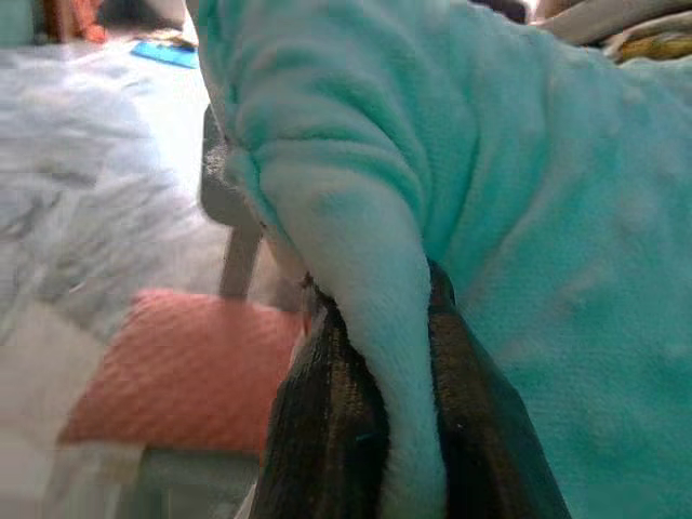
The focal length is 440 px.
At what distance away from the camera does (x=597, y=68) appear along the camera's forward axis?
0.455 feet

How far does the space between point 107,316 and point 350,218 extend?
1168 mm

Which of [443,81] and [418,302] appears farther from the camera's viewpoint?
[443,81]

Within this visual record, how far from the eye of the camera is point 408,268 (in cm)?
6.8

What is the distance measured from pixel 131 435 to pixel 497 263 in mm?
550

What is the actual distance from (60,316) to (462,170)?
1.172 m

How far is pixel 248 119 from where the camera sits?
0.348ft

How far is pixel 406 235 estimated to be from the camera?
73 millimetres

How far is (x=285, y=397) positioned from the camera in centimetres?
6.4

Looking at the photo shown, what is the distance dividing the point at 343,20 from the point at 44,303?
3.909ft

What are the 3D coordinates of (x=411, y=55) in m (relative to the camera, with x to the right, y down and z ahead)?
(0.015, -0.053, 0.114)

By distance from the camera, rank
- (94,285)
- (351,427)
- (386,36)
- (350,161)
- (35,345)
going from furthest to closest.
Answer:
1. (94,285)
2. (35,345)
3. (386,36)
4. (350,161)
5. (351,427)

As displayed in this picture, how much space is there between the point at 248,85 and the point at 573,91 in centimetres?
9.4

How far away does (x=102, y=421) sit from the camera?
524 mm

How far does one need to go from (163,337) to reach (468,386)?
2.015 ft

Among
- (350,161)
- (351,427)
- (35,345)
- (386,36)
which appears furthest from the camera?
(35,345)

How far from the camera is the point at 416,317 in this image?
6.4cm

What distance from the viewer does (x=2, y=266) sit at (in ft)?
3.588

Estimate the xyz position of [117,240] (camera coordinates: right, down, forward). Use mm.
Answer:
(-679, -60, 1277)

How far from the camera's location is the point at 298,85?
0.105 metres

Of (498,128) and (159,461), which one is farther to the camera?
(159,461)

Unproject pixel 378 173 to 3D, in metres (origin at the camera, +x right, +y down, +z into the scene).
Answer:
(0.005, -0.017, 0.088)

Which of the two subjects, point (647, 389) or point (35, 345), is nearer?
point (647, 389)
